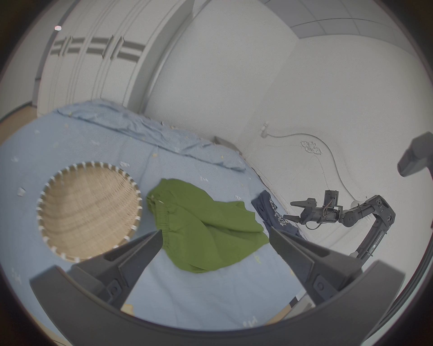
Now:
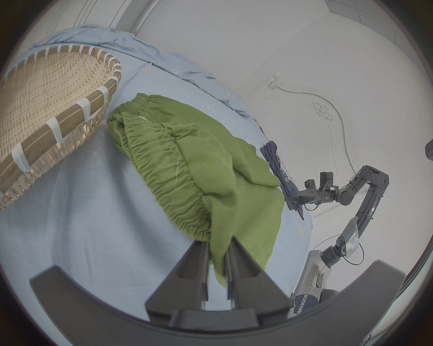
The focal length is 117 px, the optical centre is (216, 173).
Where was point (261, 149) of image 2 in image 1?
[253, 201]
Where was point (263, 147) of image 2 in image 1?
[256, 198]
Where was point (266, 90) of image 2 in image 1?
[260, 139]
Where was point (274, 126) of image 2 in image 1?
[271, 172]
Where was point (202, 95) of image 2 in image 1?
[198, 166]
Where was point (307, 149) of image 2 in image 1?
[303, 188]
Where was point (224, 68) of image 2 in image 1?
[222, 126]
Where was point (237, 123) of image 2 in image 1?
[229, 182]
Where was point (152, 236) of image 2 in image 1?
[155, 266]
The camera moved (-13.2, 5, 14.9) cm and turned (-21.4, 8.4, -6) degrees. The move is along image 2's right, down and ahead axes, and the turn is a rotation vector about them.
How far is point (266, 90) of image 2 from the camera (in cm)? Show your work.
Same point in image 1: (260, 139)
Lens distortion: too large to triangulate
Depth ~ 108.5 cm
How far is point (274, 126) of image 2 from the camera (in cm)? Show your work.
Same point in image 1: (271, 172)
Lens distortion: too large to triangulate
Depth ~ 100.5 cm
